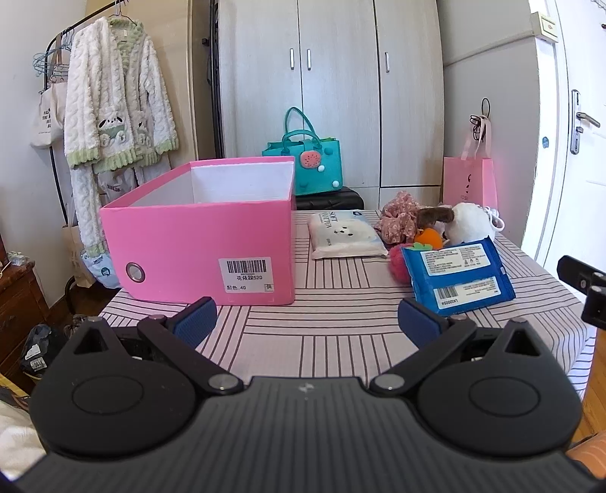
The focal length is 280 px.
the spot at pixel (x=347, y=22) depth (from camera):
98.9 cm.
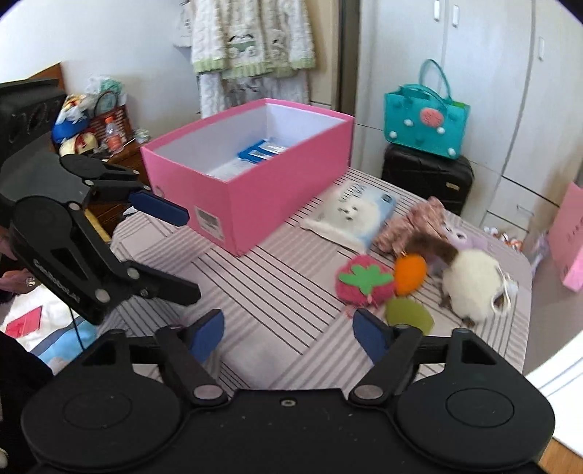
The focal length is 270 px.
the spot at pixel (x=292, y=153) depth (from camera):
31.8 cm.
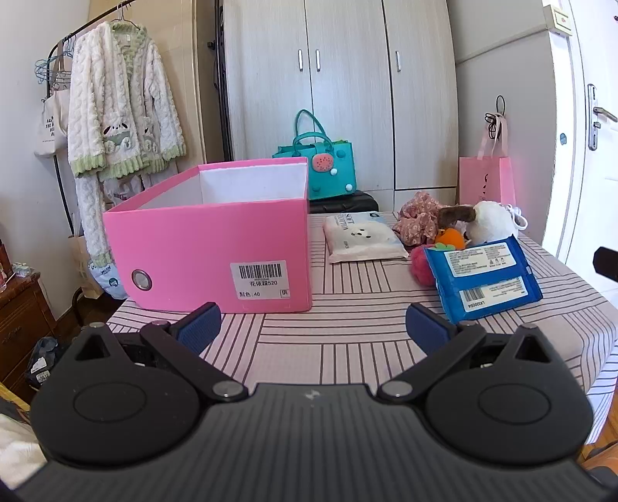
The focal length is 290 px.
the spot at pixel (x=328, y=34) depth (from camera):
100.1 cm.
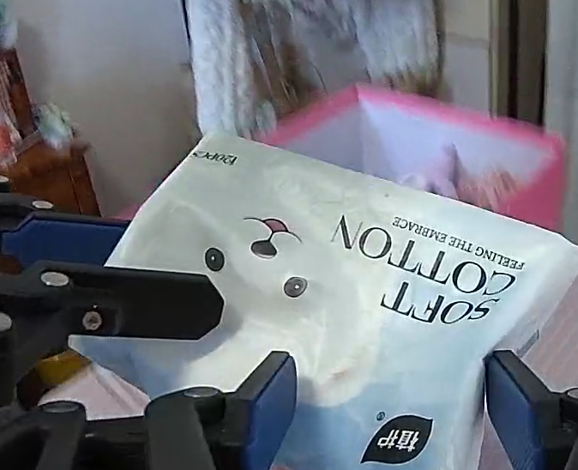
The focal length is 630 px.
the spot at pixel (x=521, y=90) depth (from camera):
134.7 cm.
